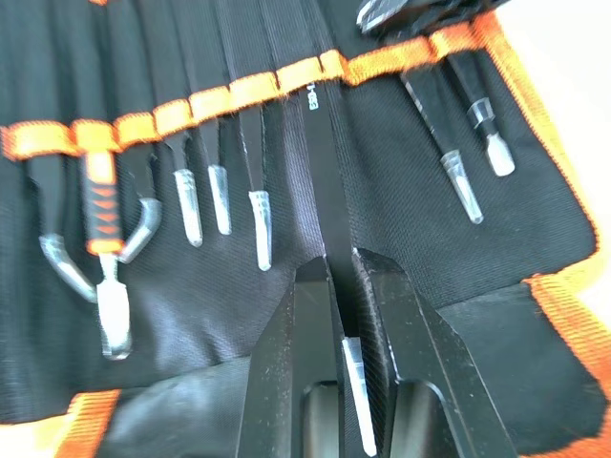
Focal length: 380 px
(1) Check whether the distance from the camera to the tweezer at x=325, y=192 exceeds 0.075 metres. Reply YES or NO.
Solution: YES
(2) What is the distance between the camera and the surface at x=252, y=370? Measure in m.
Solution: 0.061 metres
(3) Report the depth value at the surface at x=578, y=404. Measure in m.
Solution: 0.102 metres
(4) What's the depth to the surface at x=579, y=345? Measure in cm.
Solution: 10.5 centimetres
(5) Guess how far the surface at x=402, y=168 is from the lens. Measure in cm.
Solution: 12.5 centimetres
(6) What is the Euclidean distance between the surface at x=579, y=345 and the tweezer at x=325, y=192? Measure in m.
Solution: 0.084 metres
